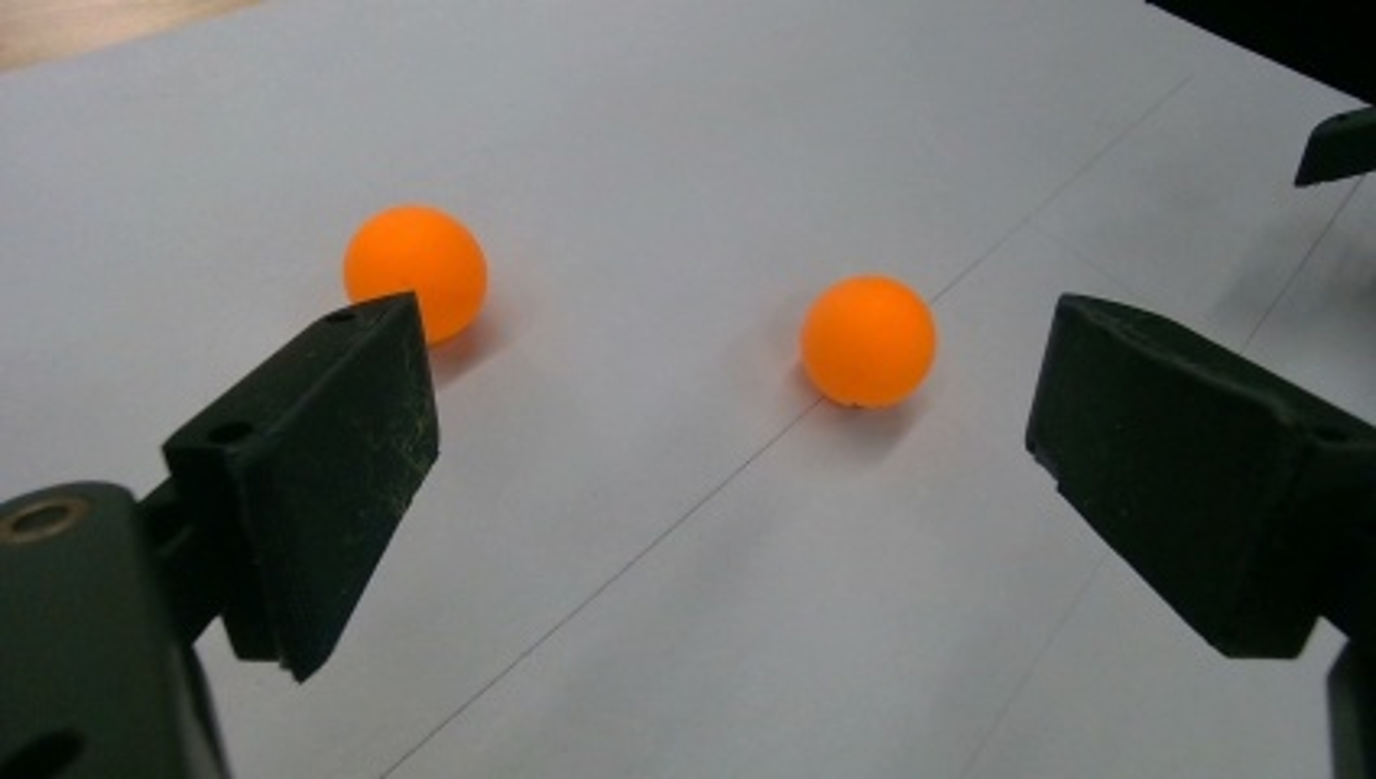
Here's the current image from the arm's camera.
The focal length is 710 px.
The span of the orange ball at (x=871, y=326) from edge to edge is 3.8cm.
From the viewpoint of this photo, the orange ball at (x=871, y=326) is 19.8cm away.
